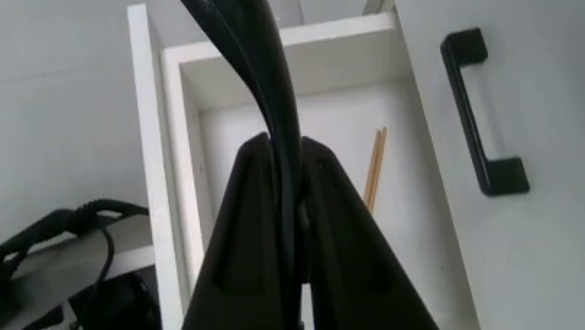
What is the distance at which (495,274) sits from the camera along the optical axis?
1.066 feet

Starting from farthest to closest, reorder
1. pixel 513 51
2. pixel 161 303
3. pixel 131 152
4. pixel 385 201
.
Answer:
1. pixel 131 152
2. pixel 385 201
3. pixel 161 303
4. pixel 513 51

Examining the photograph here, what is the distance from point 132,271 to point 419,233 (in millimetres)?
400

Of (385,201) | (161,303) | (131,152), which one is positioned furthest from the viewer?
(131,152)

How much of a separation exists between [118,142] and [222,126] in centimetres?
44.7

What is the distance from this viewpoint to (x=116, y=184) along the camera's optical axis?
0.913m

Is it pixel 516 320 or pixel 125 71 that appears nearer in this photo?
pixel 516 320

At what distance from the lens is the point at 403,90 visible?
1.926 feet

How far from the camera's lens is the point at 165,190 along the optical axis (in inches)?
14.95

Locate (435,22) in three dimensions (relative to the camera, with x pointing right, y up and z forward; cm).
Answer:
(10.4, 10.5, 35.6)

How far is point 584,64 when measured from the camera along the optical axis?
213mm

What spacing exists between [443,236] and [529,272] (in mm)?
267

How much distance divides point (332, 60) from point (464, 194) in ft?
0.716

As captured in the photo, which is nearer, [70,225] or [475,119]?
[475,119]

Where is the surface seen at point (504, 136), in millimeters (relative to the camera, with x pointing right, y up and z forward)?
(124, 17, 288)

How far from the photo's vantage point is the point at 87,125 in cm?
93.9

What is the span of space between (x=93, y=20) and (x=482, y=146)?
3.090ft

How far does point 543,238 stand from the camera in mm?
265

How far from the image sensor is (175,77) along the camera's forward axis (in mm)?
443

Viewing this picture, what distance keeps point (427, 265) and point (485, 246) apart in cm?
21.8

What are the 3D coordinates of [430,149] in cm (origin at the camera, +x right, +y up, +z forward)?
(16.0, 1.8, 57.0)

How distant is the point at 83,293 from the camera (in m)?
0.665

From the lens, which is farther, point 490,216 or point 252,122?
point 252,122
